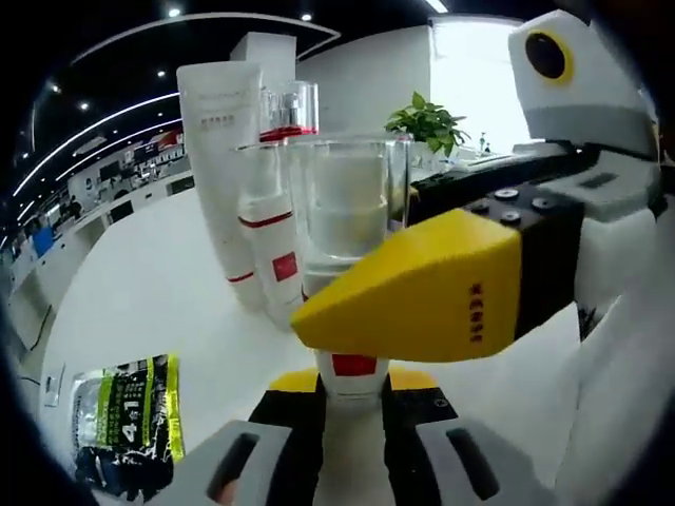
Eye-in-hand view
Looking through the camera, the spot at x=309, y=130 is about fourteen centimetres away.
The spot at x=169, y=277 appears at a camera distance of twenty centimetres.
Between the spot at x=160, y=290 and the spot at x=455, y=93, the one more in the foreground is the spot at x=160, y=290.
From where the picture was taken, the spot at x=420, y=259 is about three centimetres away.
